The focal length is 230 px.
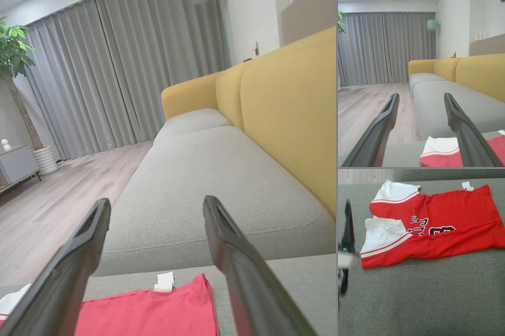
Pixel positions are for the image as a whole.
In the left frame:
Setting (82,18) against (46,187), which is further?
(82,18)

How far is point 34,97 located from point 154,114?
188.6 centimetres

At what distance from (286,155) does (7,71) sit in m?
3.276

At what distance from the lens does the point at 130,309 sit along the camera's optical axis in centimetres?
28.6

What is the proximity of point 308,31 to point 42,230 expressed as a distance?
185.6 cm

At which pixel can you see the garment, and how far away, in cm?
(144,312), 27.6 cm

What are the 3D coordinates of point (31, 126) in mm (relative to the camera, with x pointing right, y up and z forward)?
(-1801, 547, 2976)

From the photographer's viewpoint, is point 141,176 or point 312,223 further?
point 141,176

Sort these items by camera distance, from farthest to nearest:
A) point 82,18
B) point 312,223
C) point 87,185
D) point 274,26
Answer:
1. point 82,18
2. point 87,185
3. point 274,26
4. point 312,223

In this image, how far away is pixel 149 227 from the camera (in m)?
0.528

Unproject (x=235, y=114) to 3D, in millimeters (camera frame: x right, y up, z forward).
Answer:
(422, 336, 1510)

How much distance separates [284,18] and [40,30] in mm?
3265

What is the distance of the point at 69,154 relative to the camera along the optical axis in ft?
12.323

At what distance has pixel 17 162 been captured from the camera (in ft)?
8.104

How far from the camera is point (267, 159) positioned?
30.00 inches

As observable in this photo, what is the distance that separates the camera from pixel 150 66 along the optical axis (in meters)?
3.304

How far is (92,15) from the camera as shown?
3.154 m

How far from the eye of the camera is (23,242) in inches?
53.61
